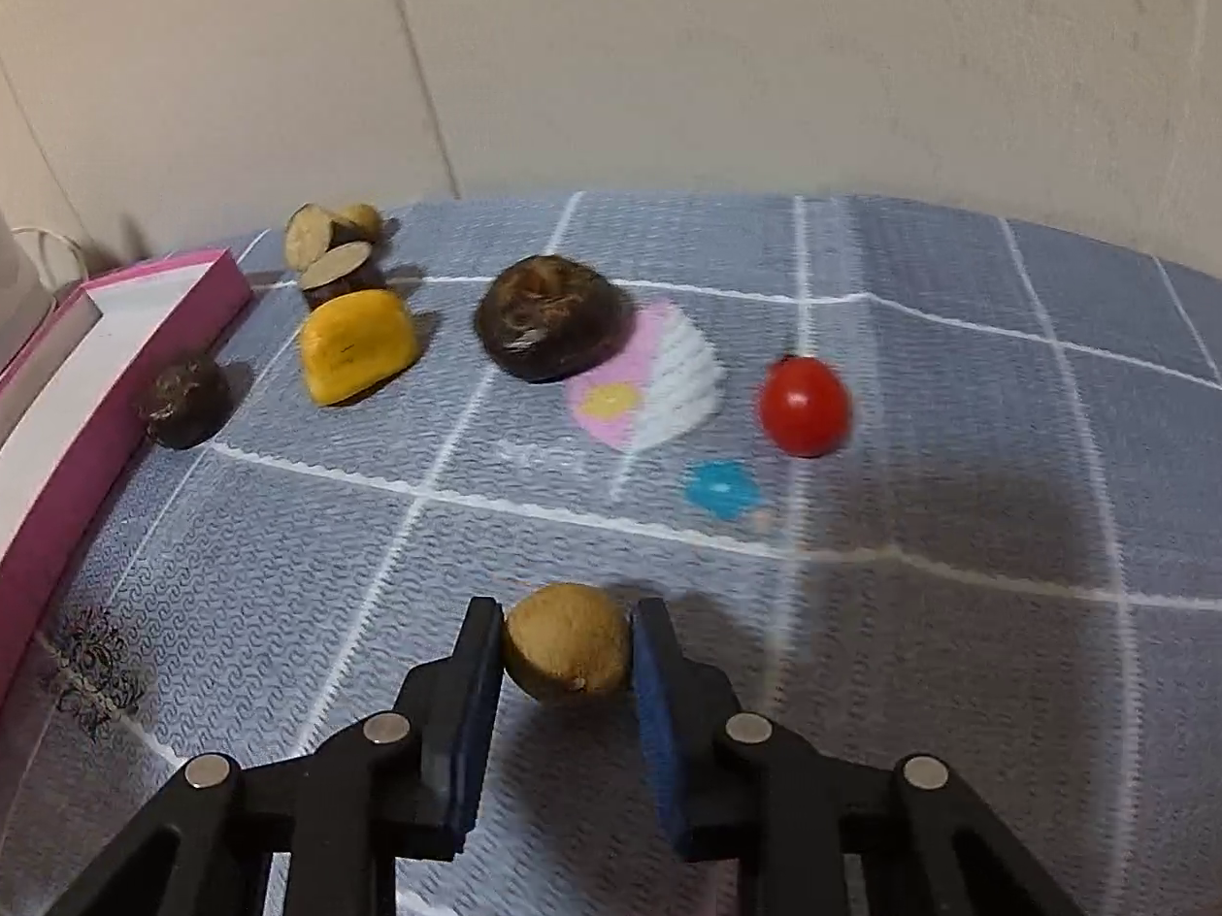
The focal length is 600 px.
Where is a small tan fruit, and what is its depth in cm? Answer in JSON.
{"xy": [564, 637], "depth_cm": 11.1}
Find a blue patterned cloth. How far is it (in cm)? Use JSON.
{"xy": [1043, 576], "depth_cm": 12.0}
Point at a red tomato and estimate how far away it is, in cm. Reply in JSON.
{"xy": [807, 406], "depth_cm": 14.7}
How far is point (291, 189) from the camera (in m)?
0.327
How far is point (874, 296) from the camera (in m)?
0.196
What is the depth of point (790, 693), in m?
0.120
